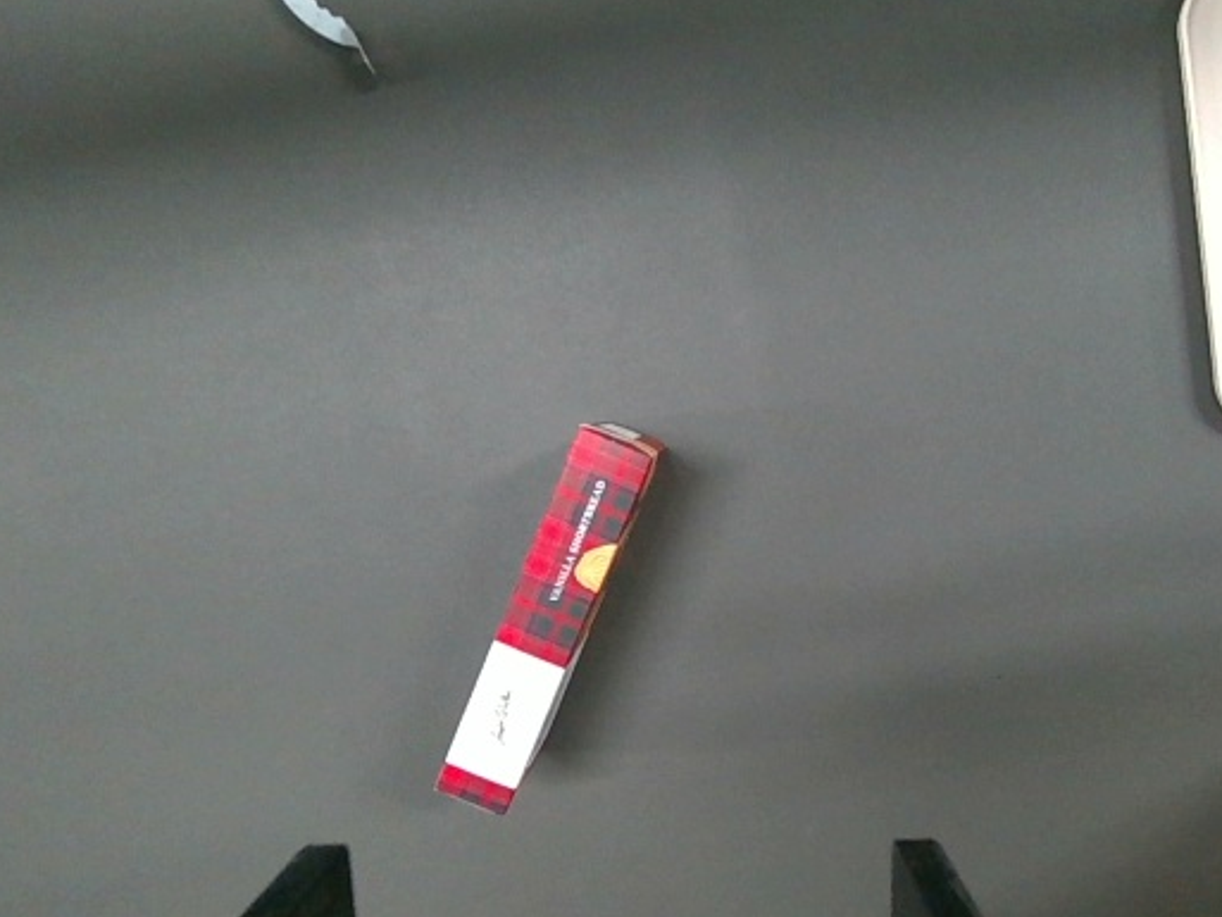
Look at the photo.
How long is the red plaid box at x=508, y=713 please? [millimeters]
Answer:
218 millimetres.
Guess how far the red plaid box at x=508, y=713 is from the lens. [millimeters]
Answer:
492 millimetres.
